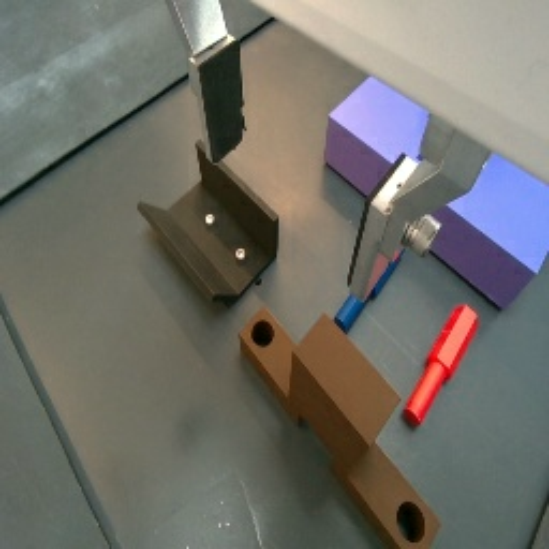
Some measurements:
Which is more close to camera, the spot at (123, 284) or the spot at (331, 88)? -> spot at (123, 284)
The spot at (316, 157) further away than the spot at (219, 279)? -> Yes
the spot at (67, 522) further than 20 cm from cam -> Yes
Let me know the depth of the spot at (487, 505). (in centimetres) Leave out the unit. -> 25.7
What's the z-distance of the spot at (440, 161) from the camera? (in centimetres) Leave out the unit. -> 9.0
